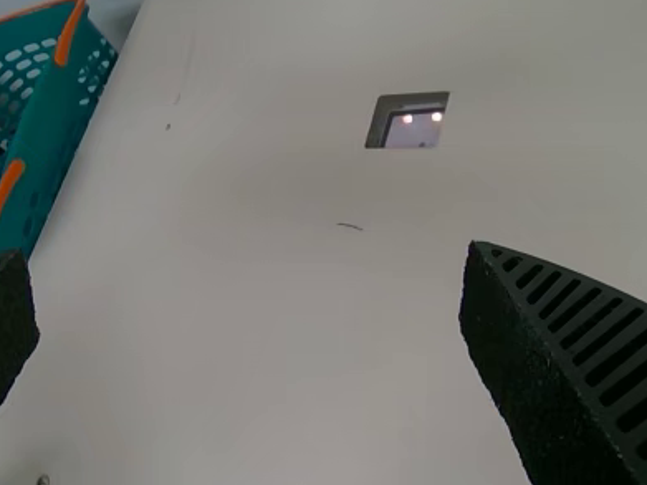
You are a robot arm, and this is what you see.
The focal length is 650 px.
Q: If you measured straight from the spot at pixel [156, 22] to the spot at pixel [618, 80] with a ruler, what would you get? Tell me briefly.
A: Somewhere around 20.3 in.
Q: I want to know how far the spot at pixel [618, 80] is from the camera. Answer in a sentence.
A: It's roughly 18.1 in from the lens.
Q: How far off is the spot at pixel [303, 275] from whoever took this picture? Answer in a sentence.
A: It's about 20.1 in away.
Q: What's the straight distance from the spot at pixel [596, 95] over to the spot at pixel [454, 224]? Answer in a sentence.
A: That's roughly 5.1 in.
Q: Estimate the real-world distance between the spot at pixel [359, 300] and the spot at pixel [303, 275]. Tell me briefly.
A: Roughly 2.2 in.
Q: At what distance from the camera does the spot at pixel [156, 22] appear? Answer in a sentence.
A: The spot at pixel [156, 22] sits about 29.8 in away.
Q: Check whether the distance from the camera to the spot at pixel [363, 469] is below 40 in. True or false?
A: true
